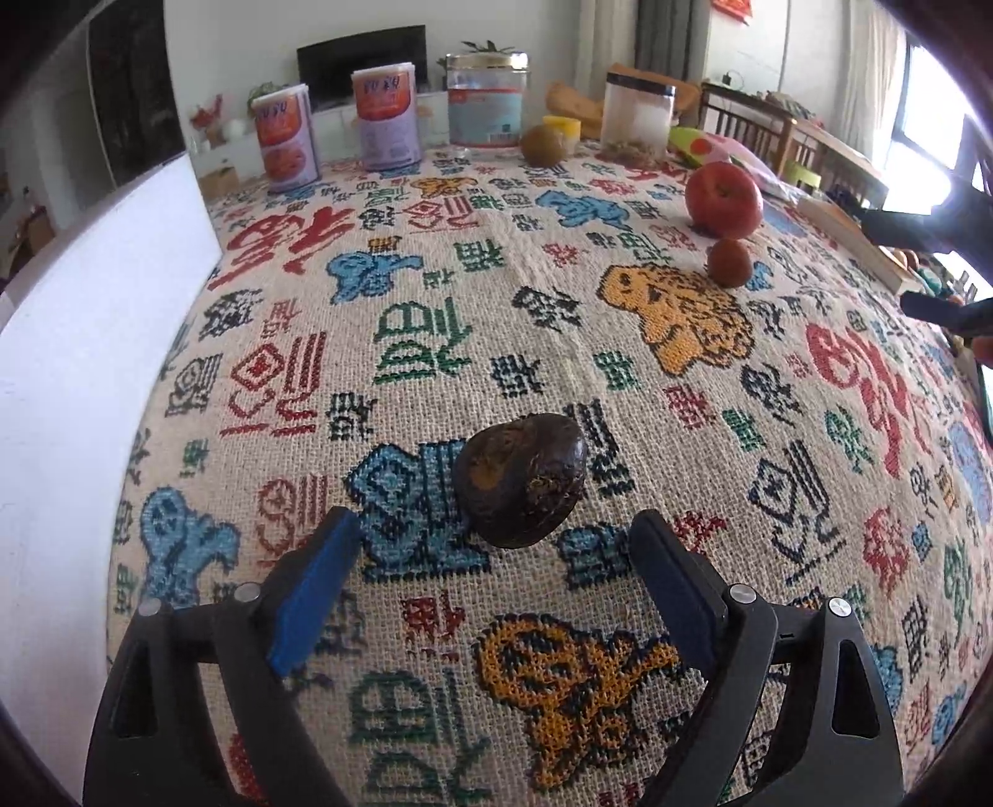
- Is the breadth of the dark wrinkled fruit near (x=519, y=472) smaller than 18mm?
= Nope
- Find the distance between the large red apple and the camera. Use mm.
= 219
